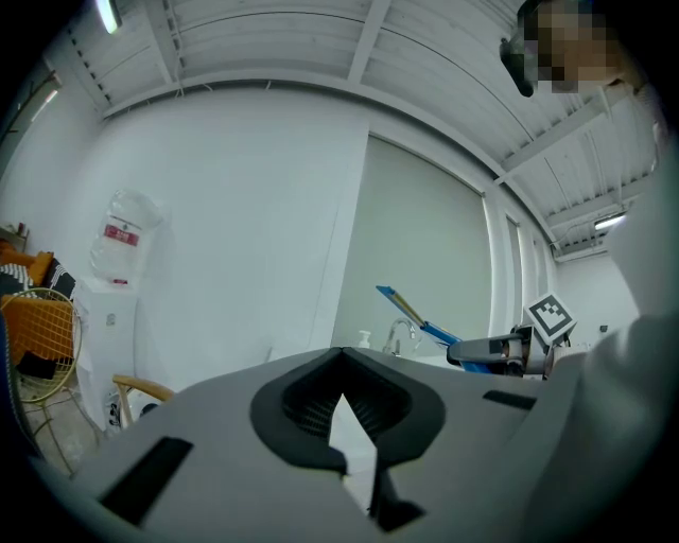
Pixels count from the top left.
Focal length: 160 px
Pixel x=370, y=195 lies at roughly 1.02 m from the camera.
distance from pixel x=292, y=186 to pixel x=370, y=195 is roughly 0.54 m
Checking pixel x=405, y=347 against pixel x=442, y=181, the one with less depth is pixel x=405, y=347.
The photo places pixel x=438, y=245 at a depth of 1.10 m.
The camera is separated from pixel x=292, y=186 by 0.76 m.
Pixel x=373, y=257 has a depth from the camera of 0.96 m.
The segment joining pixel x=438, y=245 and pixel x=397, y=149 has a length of 0.93 m.
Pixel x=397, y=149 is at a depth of 1.17 m.
